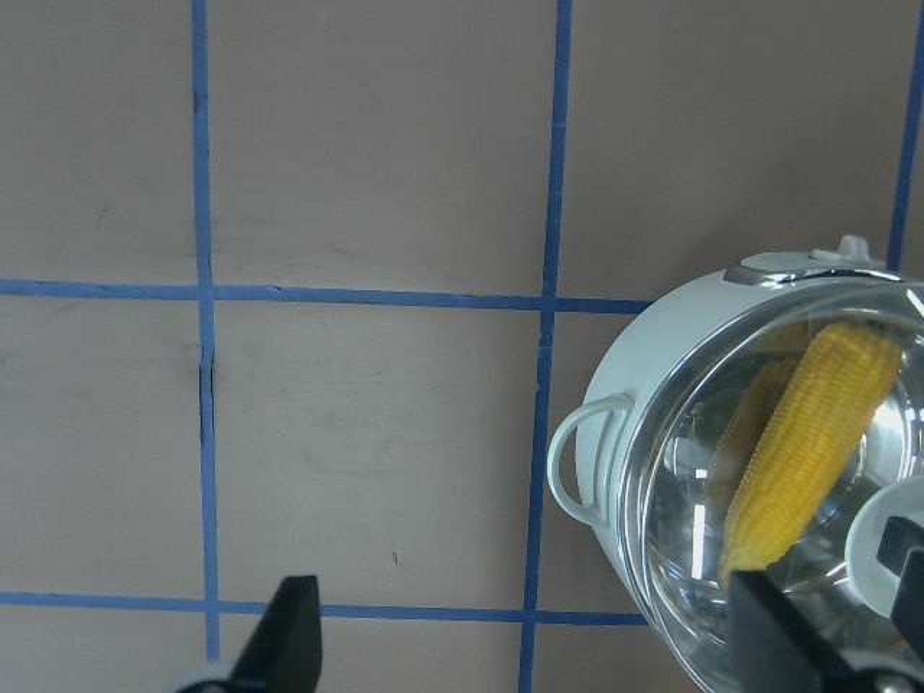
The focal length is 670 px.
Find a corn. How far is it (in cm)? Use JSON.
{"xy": [848, 368], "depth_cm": 38.5}
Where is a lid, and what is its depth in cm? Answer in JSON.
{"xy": [708, 417], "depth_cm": 45.0}
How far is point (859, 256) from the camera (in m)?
0.366
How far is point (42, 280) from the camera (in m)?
0.465
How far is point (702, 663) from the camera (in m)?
0.371
